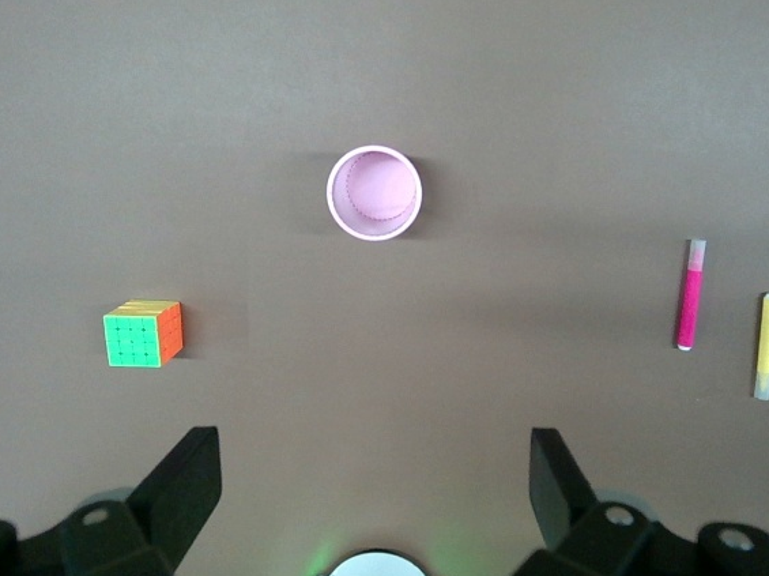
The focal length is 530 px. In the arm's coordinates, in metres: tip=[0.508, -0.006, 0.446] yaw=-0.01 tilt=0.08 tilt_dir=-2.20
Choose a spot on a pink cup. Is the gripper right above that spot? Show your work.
Pink cup: pixel (374, 192)
Spot straight below the gripper: (416, 257)
Error right in the image ≈ -0.044 m
Error up in the image ≈ 0.075 m
Image right, in the arm's axes = (cos(yaw), sin(yaw)) = (cos(-0.01), sin(-0.01)) = (1.000, -0.010)
Image up, in the arm's axes = (-sin(yaw), cos(yaw)) = (0.010, 1.000)
Move = error right × image right + error up × image up = -0.044 × (1.000, -0.010) + 0.075 × (0.010, 1.000) = (-0.043, 0.075) m
Goal = tip + move = (0.508, -0.006) + (-0.043, 0.075) = (0.465, 0.069) m
Length of the move = √((-0.043)² + 0.075²) = 0.086 m
Lined up (within 0.02 m)? 0.086 ≥ 0.02, so no
